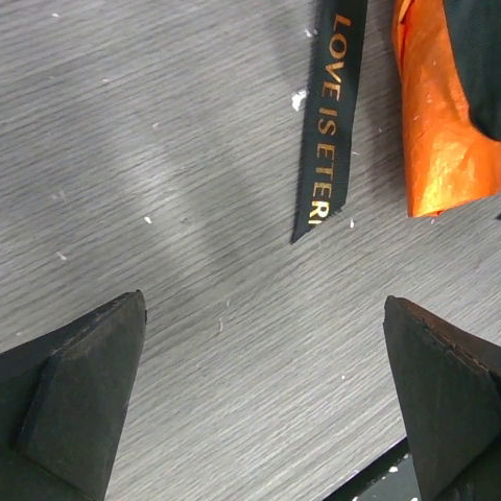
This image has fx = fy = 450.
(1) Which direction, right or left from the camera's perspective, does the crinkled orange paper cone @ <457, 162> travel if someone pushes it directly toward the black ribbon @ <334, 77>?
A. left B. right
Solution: A
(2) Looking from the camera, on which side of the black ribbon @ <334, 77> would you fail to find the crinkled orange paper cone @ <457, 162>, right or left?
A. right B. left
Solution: B
